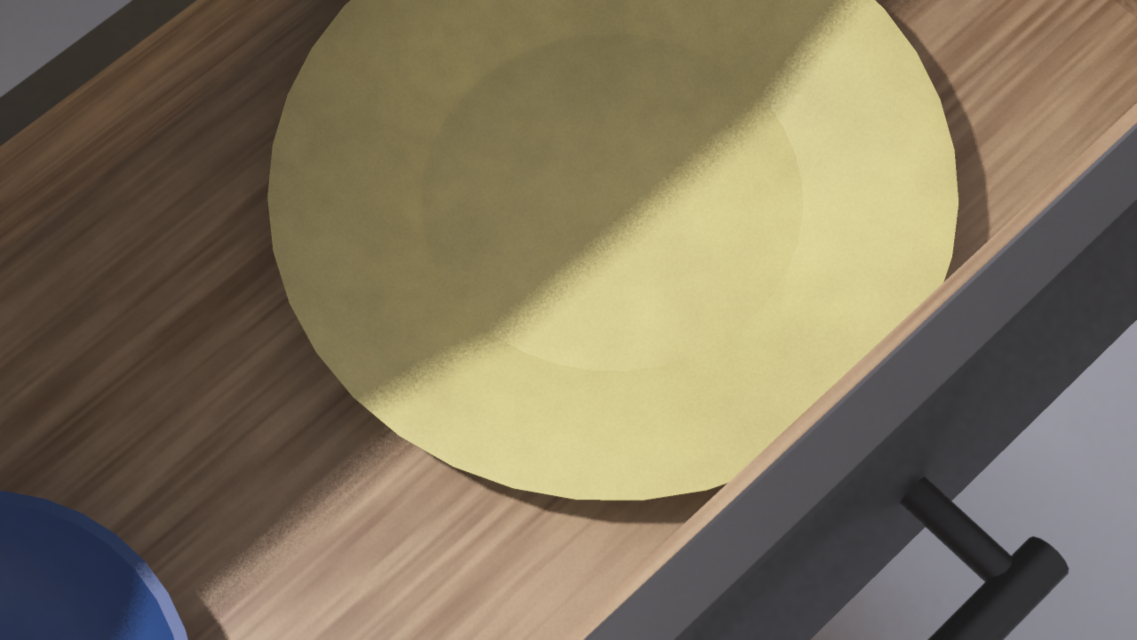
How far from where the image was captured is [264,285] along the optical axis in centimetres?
50.1

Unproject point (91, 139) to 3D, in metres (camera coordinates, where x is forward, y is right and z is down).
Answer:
(0.501, -0.129, -0.049)

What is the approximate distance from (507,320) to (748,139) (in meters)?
0.086

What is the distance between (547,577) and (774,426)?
0.225ft

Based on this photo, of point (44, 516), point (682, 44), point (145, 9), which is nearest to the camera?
point (145, 9)

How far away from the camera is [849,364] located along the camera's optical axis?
0.473 meters

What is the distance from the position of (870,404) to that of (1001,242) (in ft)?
0.206

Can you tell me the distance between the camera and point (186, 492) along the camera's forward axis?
1.564 ft

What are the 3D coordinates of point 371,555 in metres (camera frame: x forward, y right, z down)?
(0.469, -0.050, 0.059)

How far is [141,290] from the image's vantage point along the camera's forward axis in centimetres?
50.1

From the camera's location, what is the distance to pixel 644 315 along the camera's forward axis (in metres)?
0.491

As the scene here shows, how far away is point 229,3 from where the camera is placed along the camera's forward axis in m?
0.503

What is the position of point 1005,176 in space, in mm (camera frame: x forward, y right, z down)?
(511, 121, -40)

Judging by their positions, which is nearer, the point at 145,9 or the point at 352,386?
the point at 145,9

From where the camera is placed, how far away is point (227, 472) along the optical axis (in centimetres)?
47.9

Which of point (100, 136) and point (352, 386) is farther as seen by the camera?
point (100, 136)

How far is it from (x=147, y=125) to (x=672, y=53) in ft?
0.488

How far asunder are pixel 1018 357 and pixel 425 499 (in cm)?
16.5

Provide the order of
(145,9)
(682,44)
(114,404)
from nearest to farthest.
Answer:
(145,9), (114,404), (682,44)

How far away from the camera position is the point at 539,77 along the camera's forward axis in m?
0.522

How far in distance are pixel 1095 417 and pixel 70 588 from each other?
0.517 m

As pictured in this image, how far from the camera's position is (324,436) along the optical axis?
482 mm
